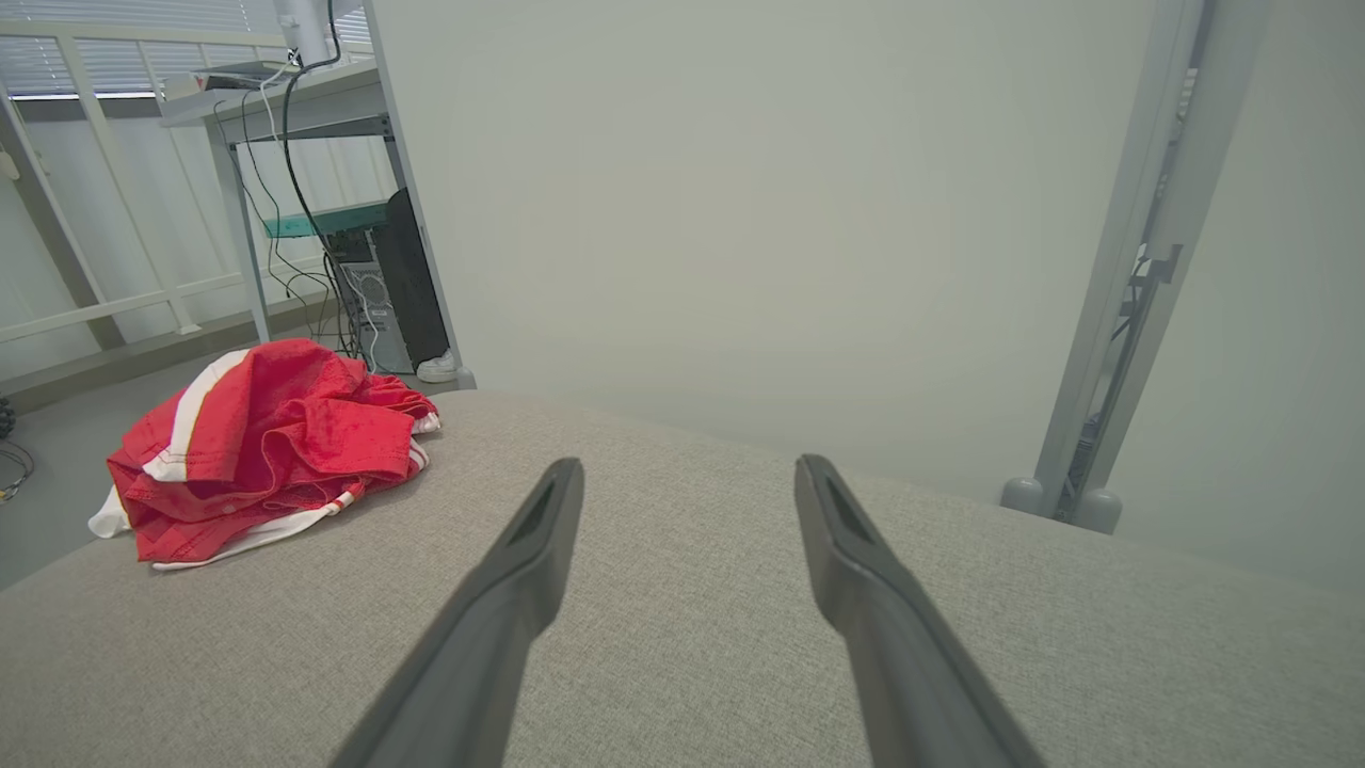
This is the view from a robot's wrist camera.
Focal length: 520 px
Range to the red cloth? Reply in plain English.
The red cloth is at a depth of 13.5 inches.
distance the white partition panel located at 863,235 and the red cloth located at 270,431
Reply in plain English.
From the white partition panel located at 863,235 to the red cloth located at 270,431 it is 22.5 inches.
